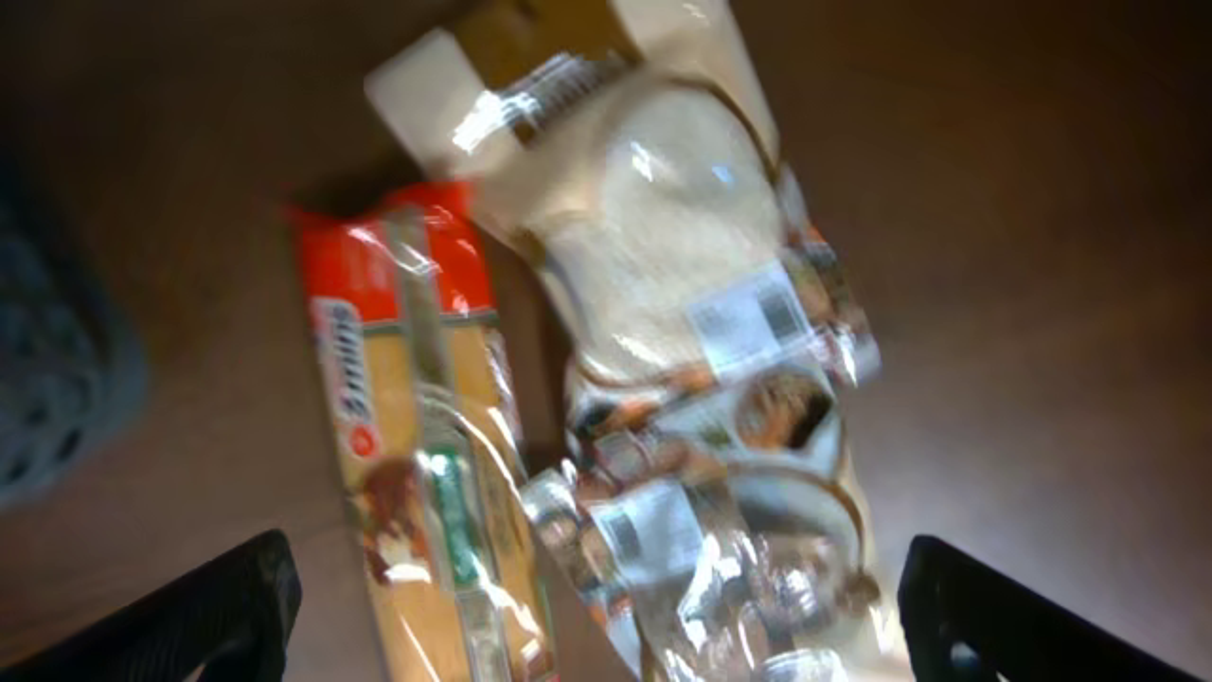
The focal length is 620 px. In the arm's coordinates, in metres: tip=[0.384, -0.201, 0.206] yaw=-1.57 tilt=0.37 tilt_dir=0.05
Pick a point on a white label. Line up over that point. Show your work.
White label: at (750, 321)
Where the gripper would land: (611, 392)
Offset right in the picture: about 0.064 m
Offset up in the picture: about 0.033 m
Picture right, in the arm's axes = (cos(yaw), sin(yaw)) = (cos(-1.57), sin(-1.57)) = (0.001, -1.000)
Picture up, in the arm's axes = (-sin(yaw), cos(yaw)) = (1.000, 0.001)
Move = offset right * picture right + offset up * picture up = 0.064 * (0.001, -1.000) + 0.033 * (1.000, 0.001) = (0.033, -0.064) m
Goal = tip + move = (0.384, -0.201) + (0.033, -0.064) = (0.417, -0.265) m
Distance to move = sqrt(0.033^2 + (-0.064)^2) = 0.072 m
Lined up to begin with (within 0.02 m)? 0.072 >= 0.02, so no
